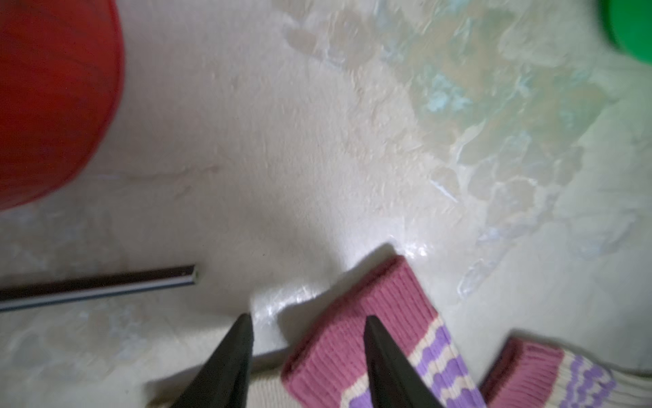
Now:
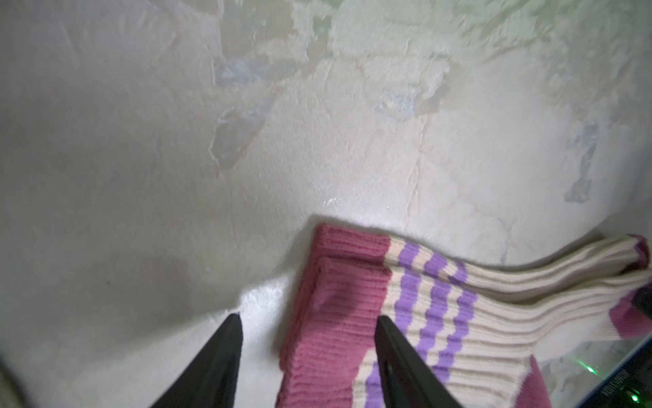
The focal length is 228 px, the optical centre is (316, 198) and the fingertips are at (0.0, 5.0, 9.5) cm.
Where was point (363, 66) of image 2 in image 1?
[572, 224]
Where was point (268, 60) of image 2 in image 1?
[511, 226]
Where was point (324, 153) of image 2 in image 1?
[528, 286]
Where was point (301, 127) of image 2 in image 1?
[518, 269]
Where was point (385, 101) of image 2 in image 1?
[581, 247]
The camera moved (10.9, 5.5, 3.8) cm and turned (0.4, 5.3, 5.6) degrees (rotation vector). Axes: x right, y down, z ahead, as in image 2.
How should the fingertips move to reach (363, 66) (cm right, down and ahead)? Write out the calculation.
In image 1: (572, 224)
Lens distortion: small
Without the rotation = (572, 224) rotated by (-0.4, -5.3, -5.6) degrees = (530, 201)
Shift in x = 530 - 363 = 167 px
Pixels from centre = 530 - 316 = 214 px
Depth = (focal length * move right - pixels from centre * move ahead) / shift = (228 * 10.9 - 214 * 3.8) / 167 = (2485.2 - 813.2) / 167 = 1672 / 167 = 10.0 cm
Right of the camera ~ 2.1 cm
Down from the camera ~ -5.4 cm
From the fingertips = (right, down, depth) - fingertips = (2.1, -5.4, 10.0) - (0.0, 5.0, 9.5) = (2.1, -10.4, 0.5) cm
Would closing now pinch that exact spot? no
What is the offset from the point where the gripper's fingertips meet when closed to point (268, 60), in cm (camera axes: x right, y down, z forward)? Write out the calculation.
In image 1: (511, 226)
Lens distortion: small
Without the rotation = (511, 226) rotated by (-0.4, -5.3, -5.6) degrees = (479, 209)
Shift in x = 479 - 268 = 211 px
Pixels from centre = 479 - 316 = 163 px
Depth = (focal length * move right - pixels from centre * move ahead) / shift = (228 * 10.9 - 163 * 3.8) / 211 = (2485.2 - 619.4) / 211 = 1865.8 / 211 = 8.8 cm
Right of the camera ~ -1.9 cm
Down from the camera ~ -5.0 cm
From the fingertips = (right, down, depth) - fingertips = (-1.9, -5.0, 8.8) - (0.0, 5.0, 9.5) = (-1.9, -10.0, -0.7) cm
Would closing now pinch that exact spot? no
